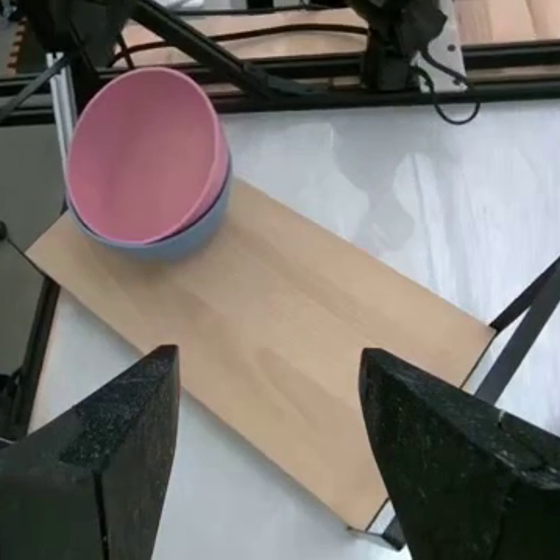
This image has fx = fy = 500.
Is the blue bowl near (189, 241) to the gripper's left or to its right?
left
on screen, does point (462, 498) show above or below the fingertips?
below
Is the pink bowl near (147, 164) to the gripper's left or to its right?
left
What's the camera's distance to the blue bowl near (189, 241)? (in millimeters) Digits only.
428
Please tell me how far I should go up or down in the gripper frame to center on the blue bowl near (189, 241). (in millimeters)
61 down
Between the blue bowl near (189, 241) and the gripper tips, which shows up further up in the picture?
the blue bowl near (189, 241)
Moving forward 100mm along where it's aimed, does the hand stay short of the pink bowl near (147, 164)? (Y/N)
Y
